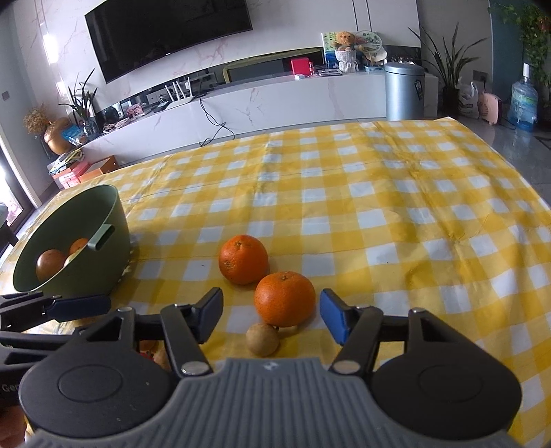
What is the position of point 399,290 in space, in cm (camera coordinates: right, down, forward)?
(10.8, 4.9, 19.6)

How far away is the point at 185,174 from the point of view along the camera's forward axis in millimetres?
446

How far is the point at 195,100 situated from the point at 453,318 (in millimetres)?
1766

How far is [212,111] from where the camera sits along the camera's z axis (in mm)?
1556

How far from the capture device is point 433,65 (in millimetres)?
1292

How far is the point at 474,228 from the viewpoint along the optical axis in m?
0.226

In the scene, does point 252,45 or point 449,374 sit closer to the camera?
point 449,374

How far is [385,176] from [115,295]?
0.375 metres

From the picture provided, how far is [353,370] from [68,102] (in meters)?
2.671

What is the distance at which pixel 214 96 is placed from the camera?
58.57 inches

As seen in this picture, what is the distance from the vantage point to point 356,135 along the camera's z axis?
1.395 feet

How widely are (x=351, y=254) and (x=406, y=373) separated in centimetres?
19.8

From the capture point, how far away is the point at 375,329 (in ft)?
0.254

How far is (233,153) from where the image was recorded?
468mm

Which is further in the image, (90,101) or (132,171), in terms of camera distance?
(90,101)

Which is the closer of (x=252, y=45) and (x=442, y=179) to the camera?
(x=442, y=179)

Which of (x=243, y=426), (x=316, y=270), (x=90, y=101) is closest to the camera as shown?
(x=243, y=426)

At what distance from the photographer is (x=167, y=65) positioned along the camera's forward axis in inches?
59.85

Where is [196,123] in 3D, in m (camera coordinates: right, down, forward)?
(-0.513, -0.740, 1.608)

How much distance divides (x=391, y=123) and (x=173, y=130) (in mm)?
1595

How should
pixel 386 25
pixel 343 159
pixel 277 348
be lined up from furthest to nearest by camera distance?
pixel 386 25
pixel 343 159
pixel 277 348

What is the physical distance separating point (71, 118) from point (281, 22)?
2013mm

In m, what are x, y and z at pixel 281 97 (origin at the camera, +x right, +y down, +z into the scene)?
(0.061, -0.853, 1.480)
